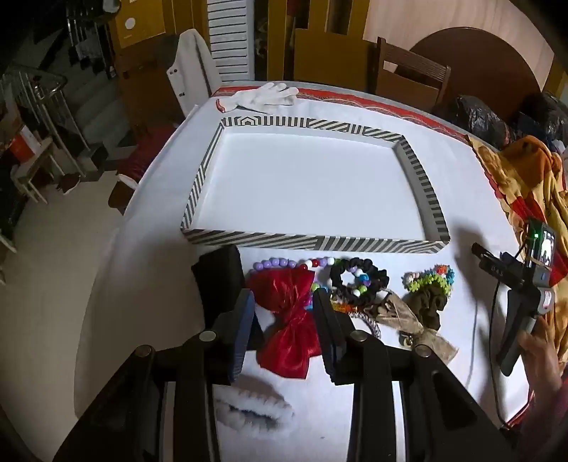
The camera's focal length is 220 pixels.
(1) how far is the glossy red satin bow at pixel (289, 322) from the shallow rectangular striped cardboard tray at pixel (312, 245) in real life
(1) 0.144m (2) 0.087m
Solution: (2)
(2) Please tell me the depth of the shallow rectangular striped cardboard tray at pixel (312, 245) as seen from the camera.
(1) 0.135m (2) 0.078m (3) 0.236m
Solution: (3)
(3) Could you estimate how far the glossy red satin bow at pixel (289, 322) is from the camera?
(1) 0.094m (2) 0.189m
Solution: (2)
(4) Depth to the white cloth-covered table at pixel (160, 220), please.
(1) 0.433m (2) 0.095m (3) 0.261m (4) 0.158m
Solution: (3)
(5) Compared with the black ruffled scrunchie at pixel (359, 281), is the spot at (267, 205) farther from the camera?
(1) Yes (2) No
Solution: (1)
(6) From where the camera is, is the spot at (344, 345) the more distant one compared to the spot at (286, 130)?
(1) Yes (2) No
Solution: (2)
